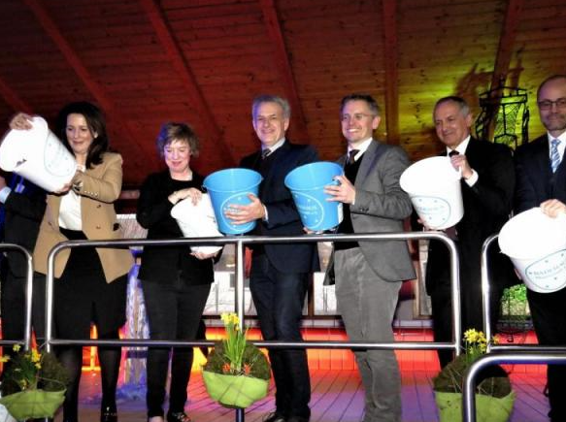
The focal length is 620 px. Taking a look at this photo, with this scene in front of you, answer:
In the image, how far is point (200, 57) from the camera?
7.53 metres

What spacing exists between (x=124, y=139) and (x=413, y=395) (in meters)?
5.65

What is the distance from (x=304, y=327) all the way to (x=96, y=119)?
7156 millimetres

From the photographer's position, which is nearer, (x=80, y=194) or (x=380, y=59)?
(x=80, y=194)

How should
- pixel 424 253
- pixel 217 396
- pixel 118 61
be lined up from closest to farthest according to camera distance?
pixel 217 396 < pixel 118 61 < pixel 424 253

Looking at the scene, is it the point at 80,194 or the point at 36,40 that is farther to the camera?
the point at 36,40

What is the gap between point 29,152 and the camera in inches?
102

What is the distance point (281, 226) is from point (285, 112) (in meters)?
0.61

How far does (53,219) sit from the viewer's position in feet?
10.3

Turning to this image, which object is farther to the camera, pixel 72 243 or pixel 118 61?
pixel 118 61

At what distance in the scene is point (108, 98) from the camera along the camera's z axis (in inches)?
322

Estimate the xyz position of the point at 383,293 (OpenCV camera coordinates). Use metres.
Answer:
(0.47, 0.38, 2.89)

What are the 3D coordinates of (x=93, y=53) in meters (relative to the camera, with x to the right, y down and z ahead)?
(-2.30, -1.90, 7.51)

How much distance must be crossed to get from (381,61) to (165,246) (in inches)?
201

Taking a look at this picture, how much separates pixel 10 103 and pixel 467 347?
736 cm

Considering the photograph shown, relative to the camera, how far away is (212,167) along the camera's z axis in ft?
32.2

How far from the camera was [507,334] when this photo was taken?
296 inches

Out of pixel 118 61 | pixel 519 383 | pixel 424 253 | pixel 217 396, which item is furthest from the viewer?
pixel 424 253

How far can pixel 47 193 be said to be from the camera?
3229 mm

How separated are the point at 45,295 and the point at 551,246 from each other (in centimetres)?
242

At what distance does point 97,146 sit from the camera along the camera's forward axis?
10.5 ft

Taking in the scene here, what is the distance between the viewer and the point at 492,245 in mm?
3008

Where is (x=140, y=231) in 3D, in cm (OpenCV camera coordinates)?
(-264, 38, 1137)
